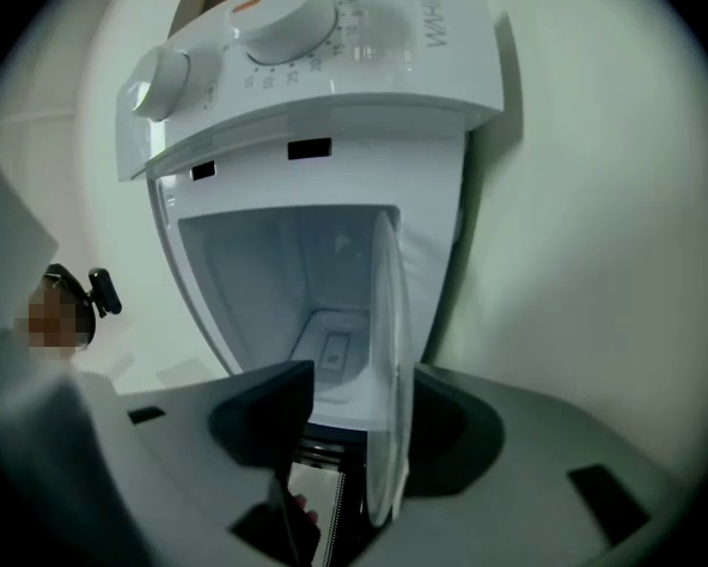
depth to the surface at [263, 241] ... 239 mm.
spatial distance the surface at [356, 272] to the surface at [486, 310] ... 332 mm.
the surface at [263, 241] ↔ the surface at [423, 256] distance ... 225 mm.
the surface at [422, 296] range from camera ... 113 mm.
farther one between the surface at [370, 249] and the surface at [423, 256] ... The surface at [370, 249].
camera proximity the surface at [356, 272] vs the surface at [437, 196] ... The surface at [437, 196].
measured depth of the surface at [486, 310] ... 94 mm.
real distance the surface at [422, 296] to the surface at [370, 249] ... 278 mm.
